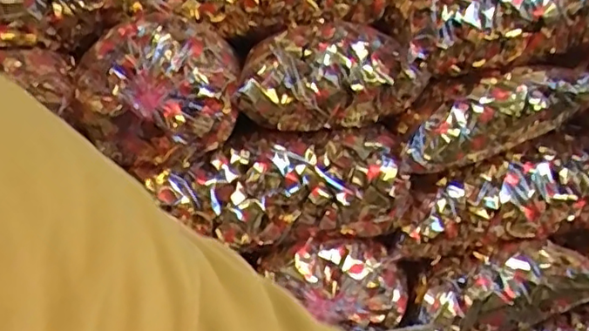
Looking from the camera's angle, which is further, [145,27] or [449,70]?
[449,70]

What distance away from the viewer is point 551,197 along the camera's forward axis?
127.0 cm

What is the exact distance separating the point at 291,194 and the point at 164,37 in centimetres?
36.8

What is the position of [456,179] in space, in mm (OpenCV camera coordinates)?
(333, 28, 1276)

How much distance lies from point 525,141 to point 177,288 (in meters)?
1.162

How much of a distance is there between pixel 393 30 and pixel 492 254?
19.98 inches

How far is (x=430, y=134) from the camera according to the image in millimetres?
1207

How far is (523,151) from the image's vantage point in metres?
1.277

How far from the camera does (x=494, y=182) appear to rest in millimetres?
1274

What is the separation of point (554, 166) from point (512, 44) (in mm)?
268

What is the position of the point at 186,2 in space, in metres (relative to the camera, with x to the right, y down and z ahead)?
(-0.200, -0.304, 1.158)

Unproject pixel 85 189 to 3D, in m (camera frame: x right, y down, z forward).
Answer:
(-0.066, 0.008, 0.196)

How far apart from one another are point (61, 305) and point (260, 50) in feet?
3.535

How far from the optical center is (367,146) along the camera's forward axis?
1.220 metres

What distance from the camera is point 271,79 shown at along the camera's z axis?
1.145 m

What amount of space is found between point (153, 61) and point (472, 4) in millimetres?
673

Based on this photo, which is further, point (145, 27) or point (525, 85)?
point (525, 85)

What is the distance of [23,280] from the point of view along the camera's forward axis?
0.160m

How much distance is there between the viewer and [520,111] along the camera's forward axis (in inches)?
47.81

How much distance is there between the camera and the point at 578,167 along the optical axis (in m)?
1.271
